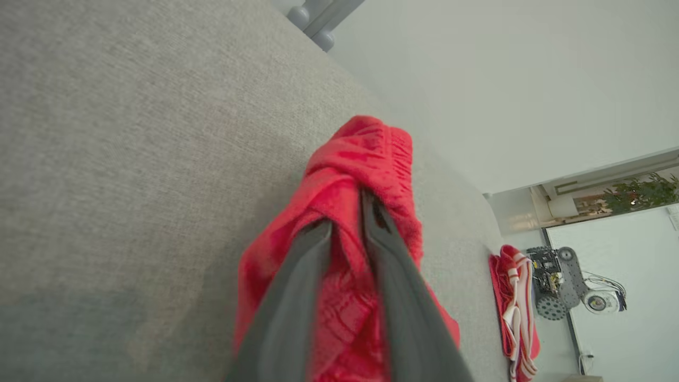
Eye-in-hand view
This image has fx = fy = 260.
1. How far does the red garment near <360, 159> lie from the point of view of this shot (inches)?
4.1
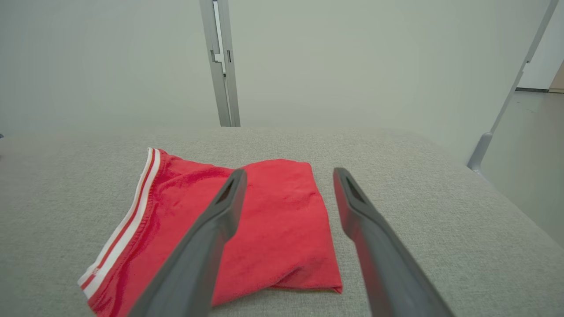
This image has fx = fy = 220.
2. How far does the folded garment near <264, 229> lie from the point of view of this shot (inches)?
8.4
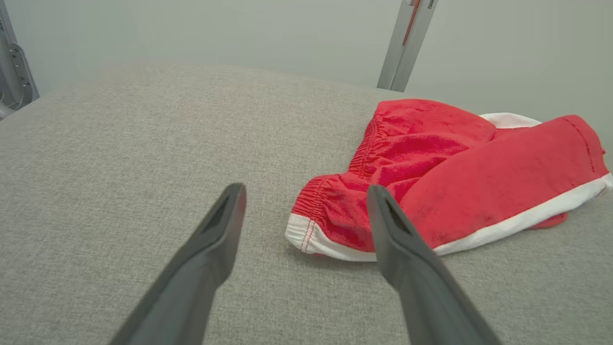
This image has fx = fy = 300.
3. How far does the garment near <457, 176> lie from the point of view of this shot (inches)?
9.1
